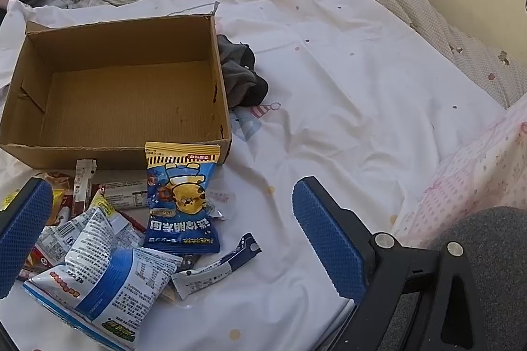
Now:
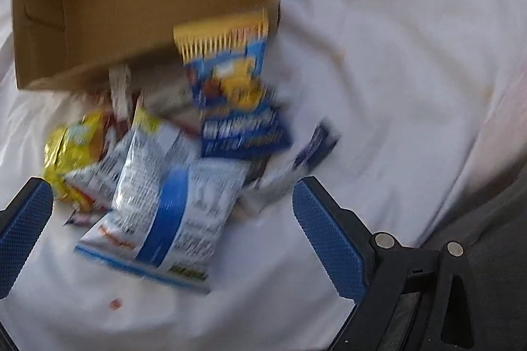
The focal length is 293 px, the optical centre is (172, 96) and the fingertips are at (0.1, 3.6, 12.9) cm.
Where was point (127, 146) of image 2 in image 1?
[87, 218]
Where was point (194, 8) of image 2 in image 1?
[162, 129]
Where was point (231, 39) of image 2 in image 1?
[188, 158]
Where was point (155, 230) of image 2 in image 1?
[100, 286]
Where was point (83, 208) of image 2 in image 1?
[28, 262]
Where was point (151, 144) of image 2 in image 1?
[107, 222]
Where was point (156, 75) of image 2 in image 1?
[115, 177]
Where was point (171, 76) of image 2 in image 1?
[128, 181]
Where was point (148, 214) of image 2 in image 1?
[97, 271]
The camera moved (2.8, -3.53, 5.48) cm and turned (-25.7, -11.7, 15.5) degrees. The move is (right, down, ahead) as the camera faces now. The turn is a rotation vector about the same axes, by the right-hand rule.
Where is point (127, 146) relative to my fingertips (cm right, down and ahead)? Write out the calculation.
Same point in image 1: (87, 218)
Lens distortion: too large to triangulate
Depth by eye ≈ 23.3 cm
Right of the camera = (x − centre x) × depth ÷ focal length = (127 − 172) × 23.3 ÷ 293 = -3.6 cm
Down from the camera = (y − centre y) × depth ÷ focal length = (146 − 96) × 23.3 ÷ 293 = 4.0 cm
Offset = (right, down, depth) − fingertips = (-3.6, 4.0, 23.3) − (0.1, 3.6, 12.9) = (-3.7, 0.4, 10.4) cm
Would closing now pinch that exact spot? no
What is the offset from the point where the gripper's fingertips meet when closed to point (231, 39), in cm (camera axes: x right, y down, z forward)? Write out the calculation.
Same point in image 1: (188, 158)
Lens distortion: too large to triangulate
Depth by eye ≈ 21.3 cm
Right of the camera ≈ 4.4 cm
Down from the camera ≈ -4.3 cm
Offset = (right, down, depth) − fingertips = (4.4, -4.3, 21.3) − (0.1, 3.6, 12.9) = (4.3, -7.9, 8.4) cm
Would closing now pinch that exact spot? no
